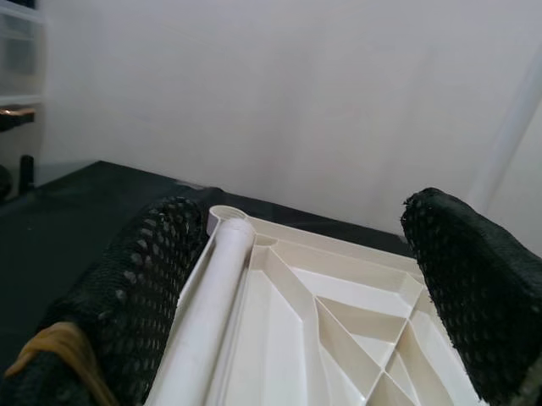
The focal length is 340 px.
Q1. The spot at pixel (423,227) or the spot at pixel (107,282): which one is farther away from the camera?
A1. The spot at pixel (423,227).

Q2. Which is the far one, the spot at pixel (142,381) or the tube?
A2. The tube.

